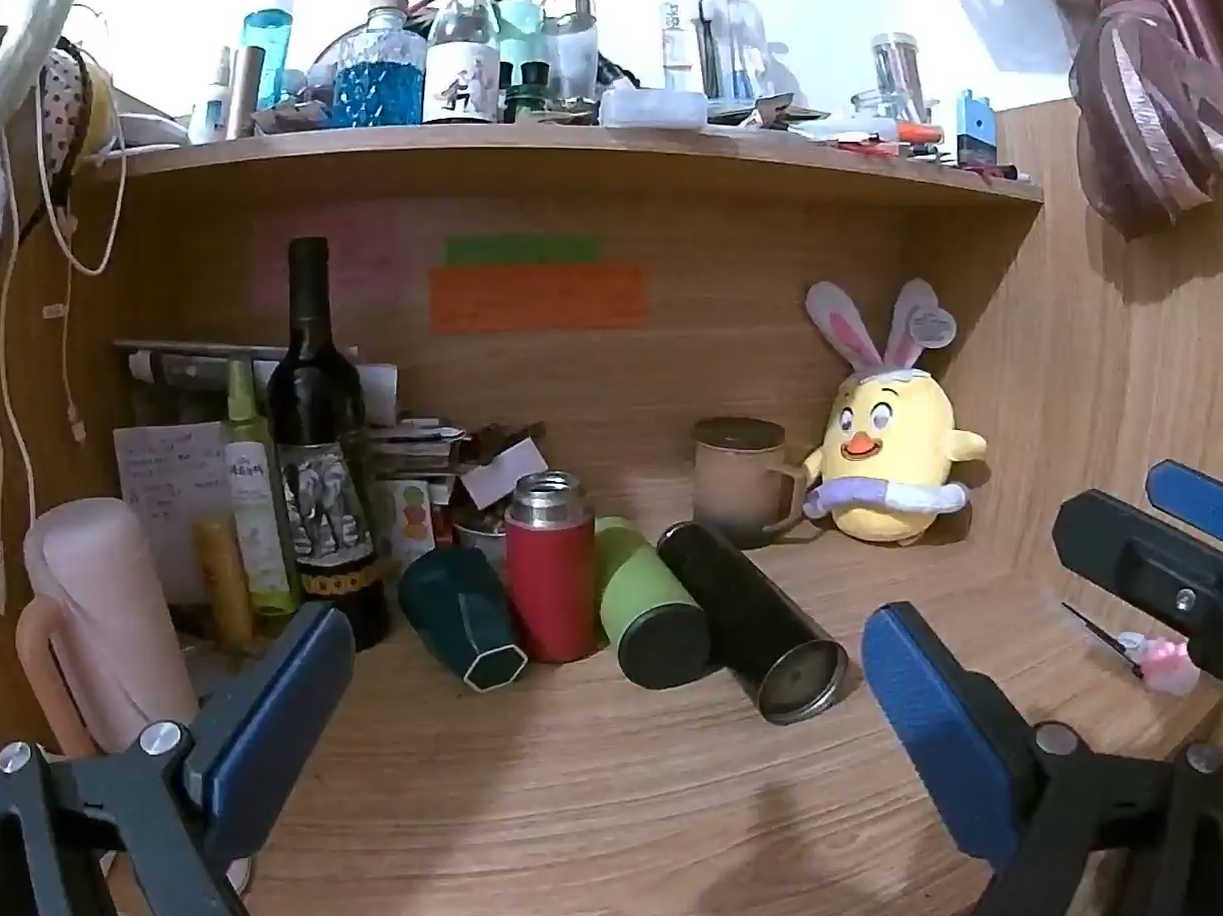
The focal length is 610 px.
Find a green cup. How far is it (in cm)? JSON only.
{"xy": [656, 624], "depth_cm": 36.9}
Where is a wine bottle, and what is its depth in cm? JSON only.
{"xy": [317, 403], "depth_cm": 37.1}
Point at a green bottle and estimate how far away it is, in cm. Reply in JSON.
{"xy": [251, 461], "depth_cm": 38.6}
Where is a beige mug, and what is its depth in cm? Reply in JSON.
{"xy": [739, 466], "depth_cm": 56.4}
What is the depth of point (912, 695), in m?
0.084
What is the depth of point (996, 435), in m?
0.526
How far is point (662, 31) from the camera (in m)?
0.492
